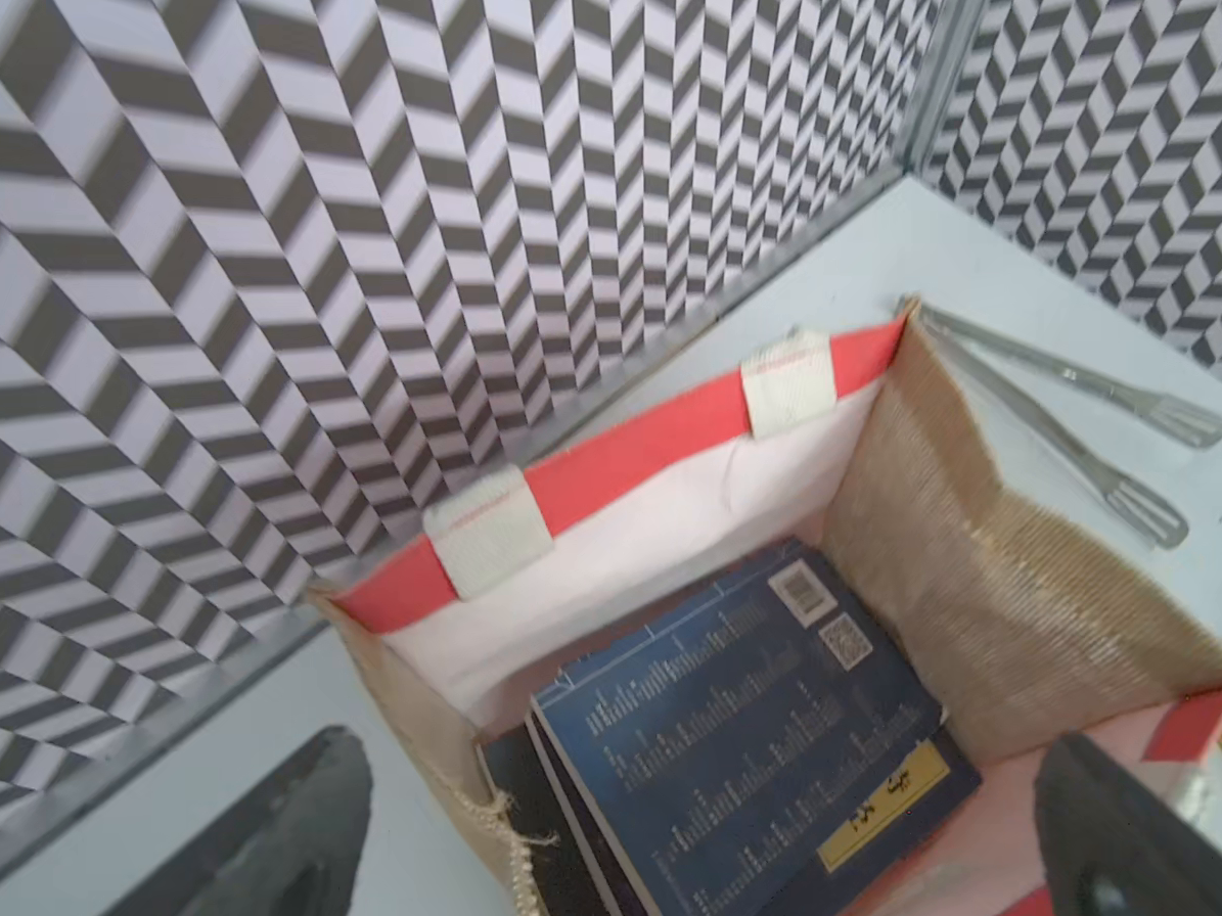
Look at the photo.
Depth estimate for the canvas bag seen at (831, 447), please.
About 32.5 cm.

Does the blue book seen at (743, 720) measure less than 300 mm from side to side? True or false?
True.

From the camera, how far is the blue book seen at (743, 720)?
About 33.6 cm.

